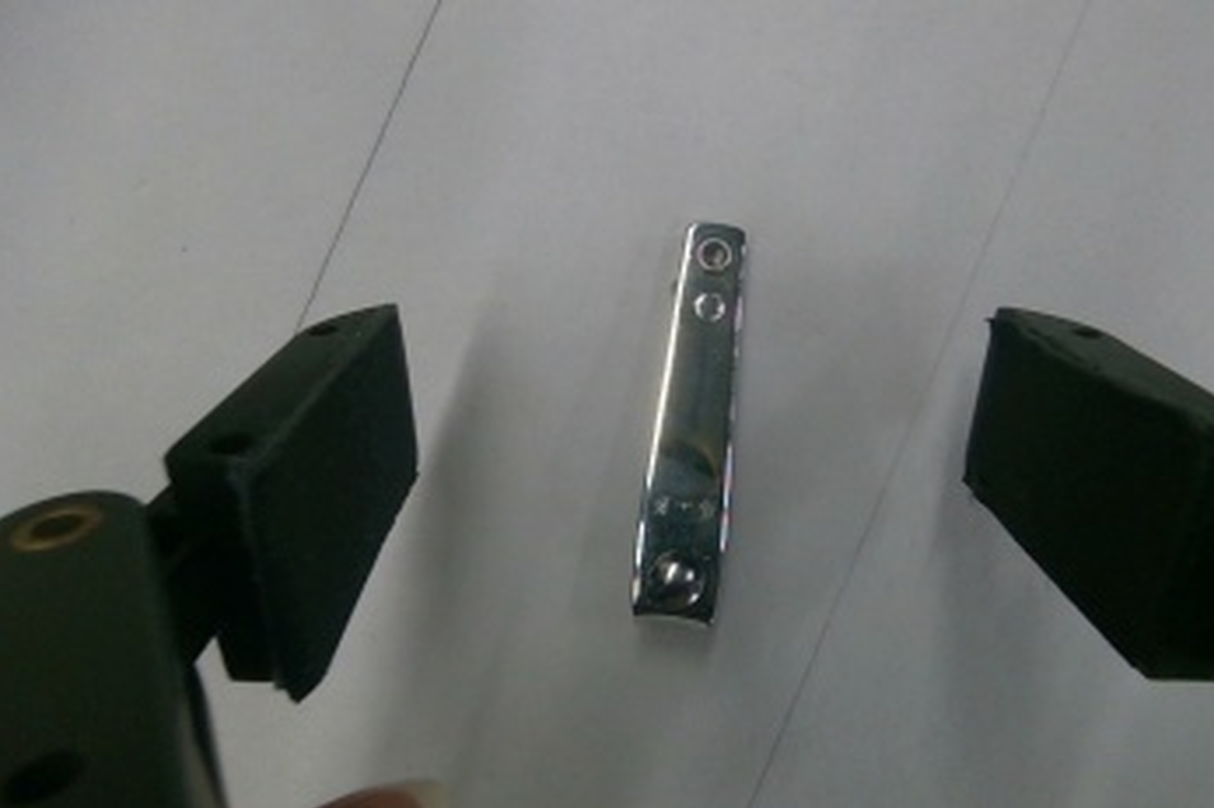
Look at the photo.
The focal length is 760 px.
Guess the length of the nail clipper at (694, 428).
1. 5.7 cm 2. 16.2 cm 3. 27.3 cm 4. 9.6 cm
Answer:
1
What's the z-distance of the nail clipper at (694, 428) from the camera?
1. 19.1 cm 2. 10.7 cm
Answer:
2
